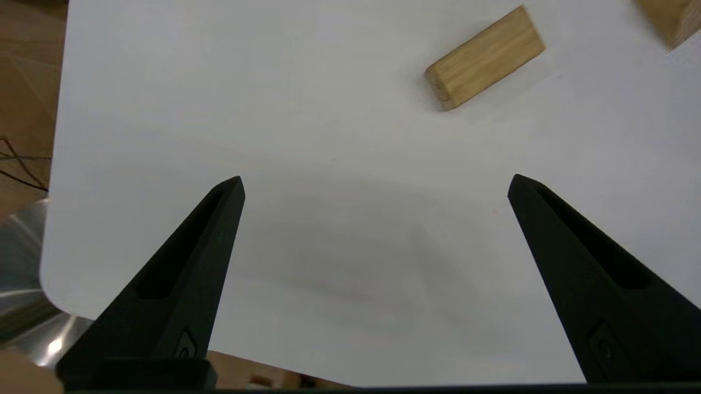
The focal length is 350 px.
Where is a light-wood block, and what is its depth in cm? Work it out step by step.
Pixel: (500, 50)
Endpoints: (471, 39), (499, 80)
Size in pixels = sqrt((499 - 471)^2 + (80 - 39)^2) = 50 px
Physical size ≈ 2.8 cm
Distance from the camera = focal length * physical size / size in pixels = 350 * 2.8 / 50 = 19.6 cm
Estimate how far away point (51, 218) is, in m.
0.258
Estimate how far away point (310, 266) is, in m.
0.258
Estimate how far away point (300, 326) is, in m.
0.266
